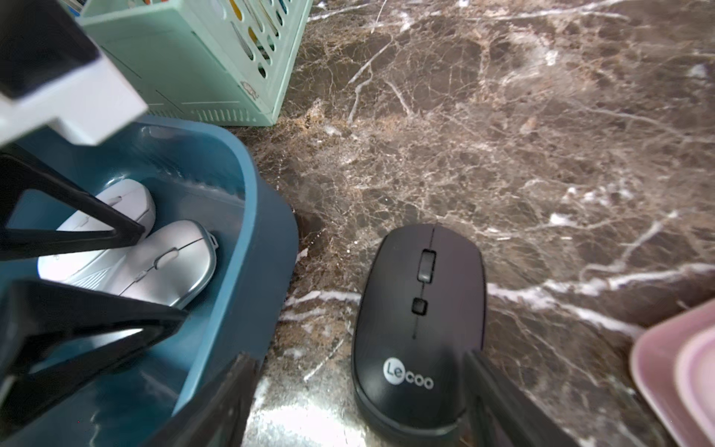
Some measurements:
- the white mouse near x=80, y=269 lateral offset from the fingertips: 8 inches left.
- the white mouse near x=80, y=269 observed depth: 7 inches.
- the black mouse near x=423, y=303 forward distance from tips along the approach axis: 1 inch.
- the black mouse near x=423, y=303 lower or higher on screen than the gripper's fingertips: Higher.
